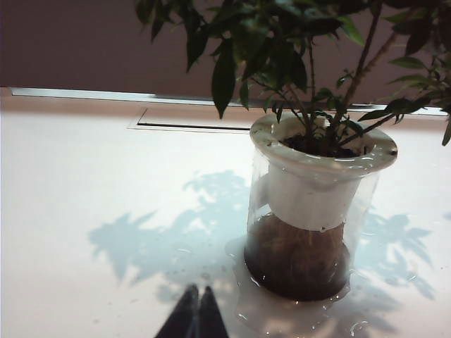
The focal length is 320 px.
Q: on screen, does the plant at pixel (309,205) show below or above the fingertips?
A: The plant at pixel (309,205) appears above the fingertips in the camera image.
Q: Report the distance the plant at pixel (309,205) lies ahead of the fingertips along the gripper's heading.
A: 133 millimeters from the fingertips.
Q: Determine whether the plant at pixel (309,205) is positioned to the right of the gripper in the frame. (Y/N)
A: Y
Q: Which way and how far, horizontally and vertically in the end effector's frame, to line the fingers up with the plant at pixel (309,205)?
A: The gripper should go 67 millimeters to the right and 60 millimeters down.
